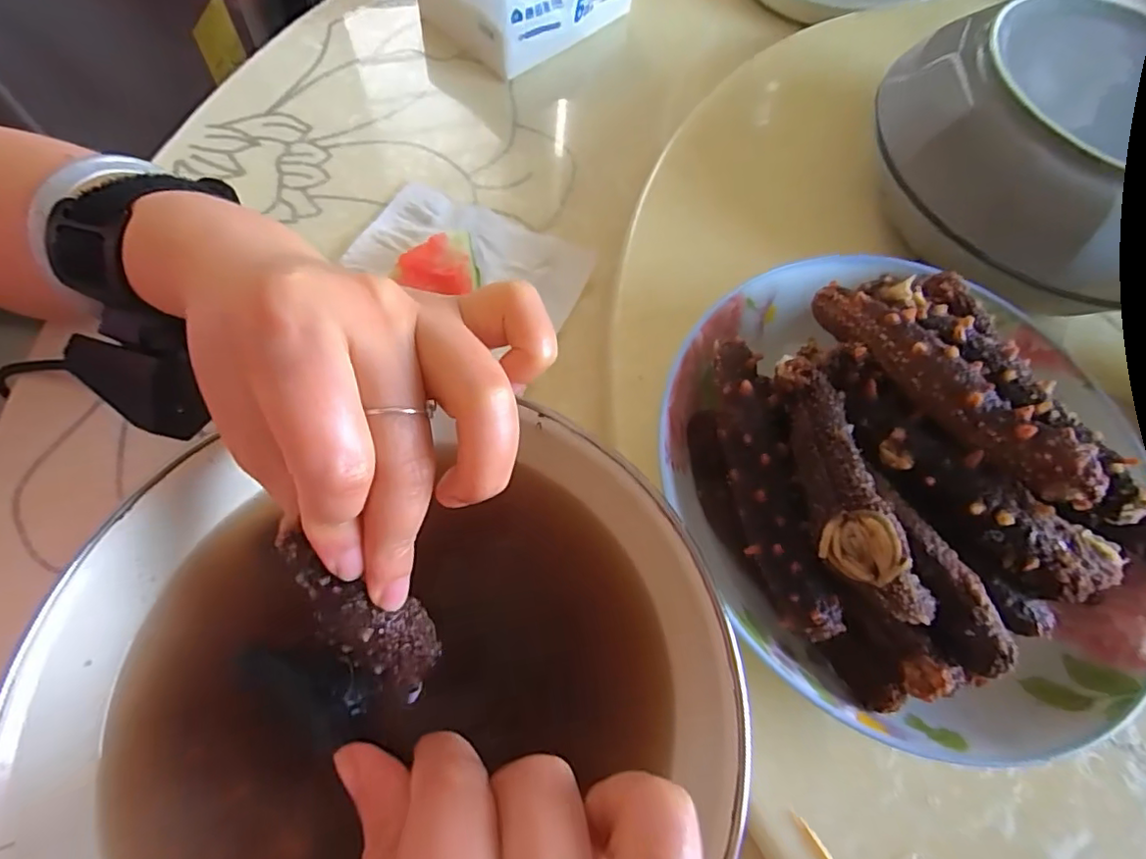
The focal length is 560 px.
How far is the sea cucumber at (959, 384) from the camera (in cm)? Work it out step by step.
Edge pixels: (813, 298), (1102, 498)
Real size ≈ 12.1 cm
Size in pixels = √((1102 - 813)² + (498 - 298)²) = 351 px
Distance from the camera = focal length × real size / size in pixels = 560 × 12.1 / 351 = 19.3 cm
